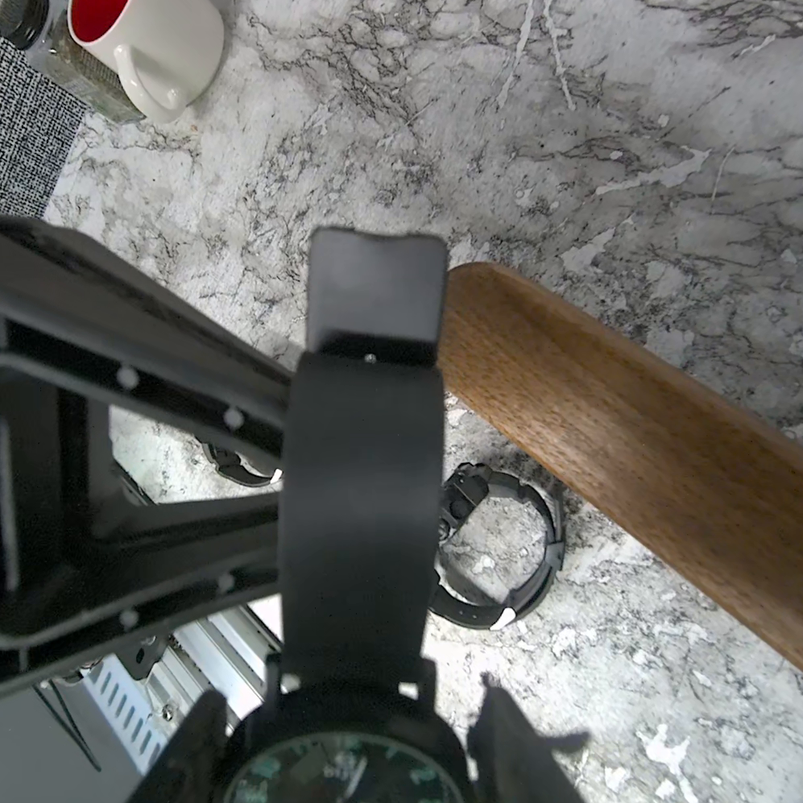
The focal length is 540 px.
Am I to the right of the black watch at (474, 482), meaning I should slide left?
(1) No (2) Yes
(1)
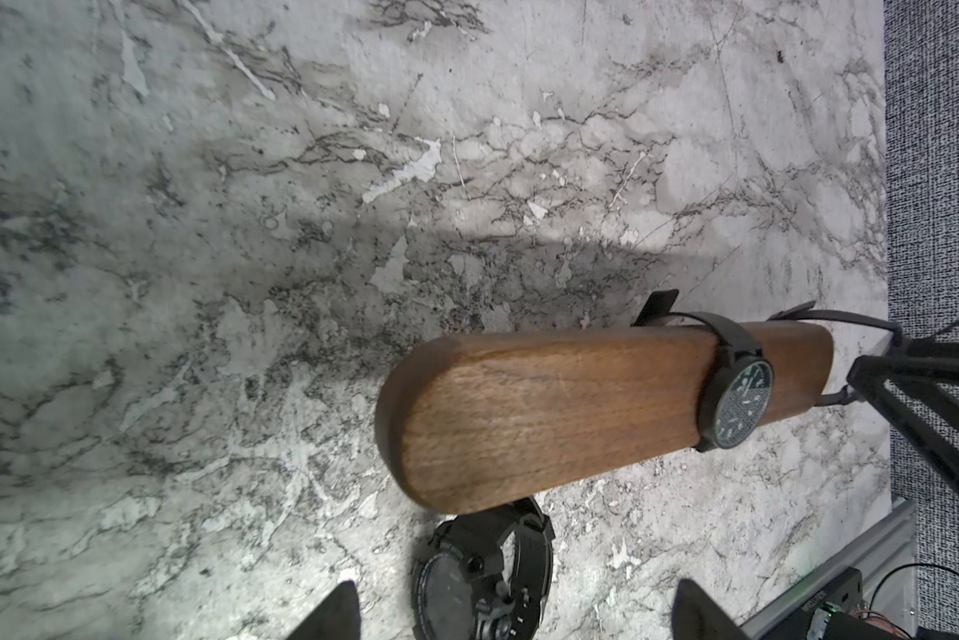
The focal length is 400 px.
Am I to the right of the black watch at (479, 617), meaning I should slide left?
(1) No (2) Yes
(2)
